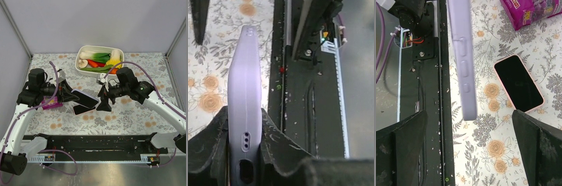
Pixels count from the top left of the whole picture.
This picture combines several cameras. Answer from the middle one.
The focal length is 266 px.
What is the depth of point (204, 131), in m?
0.105
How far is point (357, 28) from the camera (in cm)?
68.6
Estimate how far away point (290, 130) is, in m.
0.492
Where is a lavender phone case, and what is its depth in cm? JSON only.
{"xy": [244, 92], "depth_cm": 9.6}
